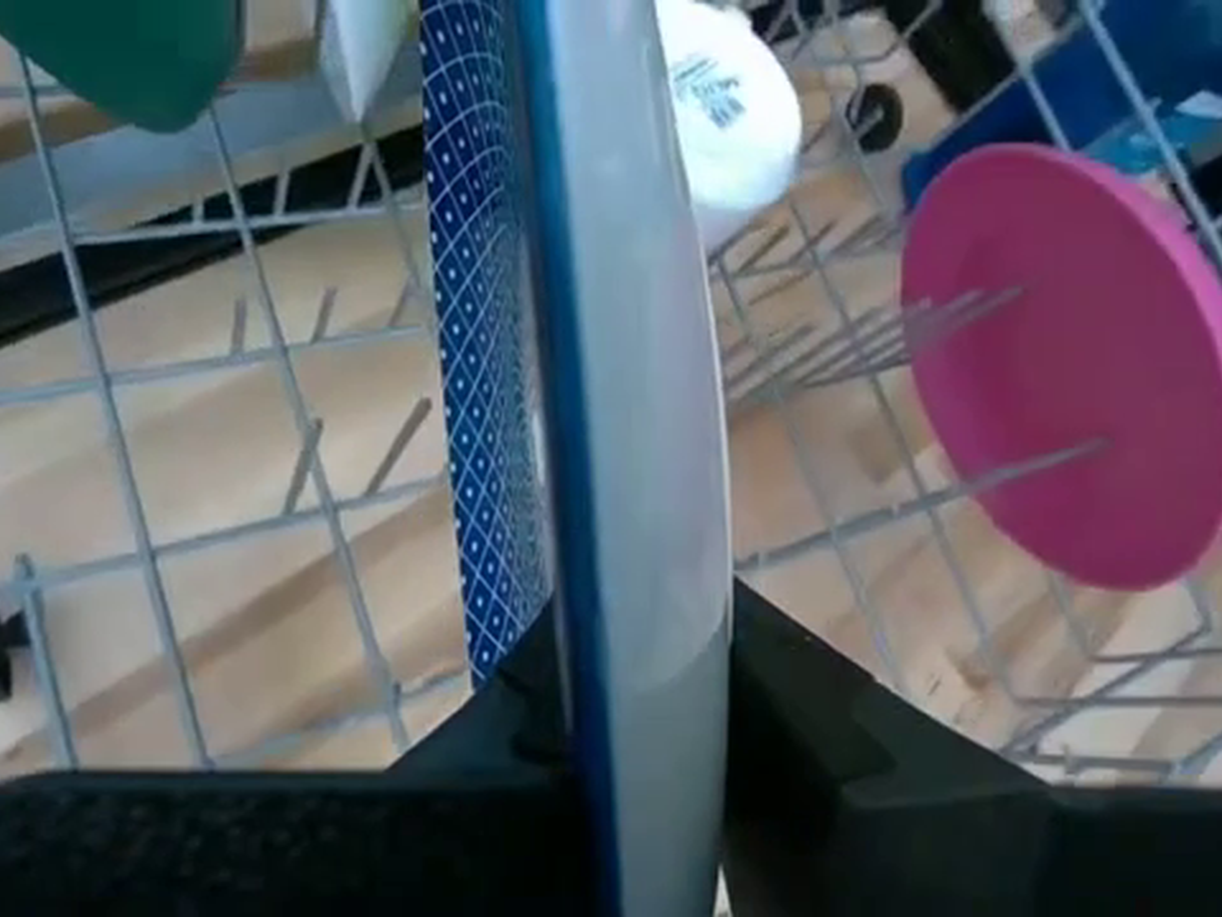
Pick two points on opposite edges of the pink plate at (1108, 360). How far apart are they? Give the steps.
Real span ≈ 18.3 cm
Edge pixels: (976, 151), (1185, 570)
Span in pixels = √((1185 − 976)² + (570 − 151)²) = 468 px
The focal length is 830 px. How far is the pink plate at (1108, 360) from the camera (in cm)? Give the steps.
Distance = focal length × real span ÷ span in pixels = 830 × 18.3 ÷ 468 = 32.5 cm
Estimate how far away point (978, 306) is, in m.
0.364
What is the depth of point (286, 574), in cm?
34.3
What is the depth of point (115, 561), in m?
0.317
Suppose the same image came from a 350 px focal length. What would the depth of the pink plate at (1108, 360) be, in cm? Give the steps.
Distance = focal length × real span ÷ span in pixels = 350 × 18.3 ÷ 468 = 13.7 cm
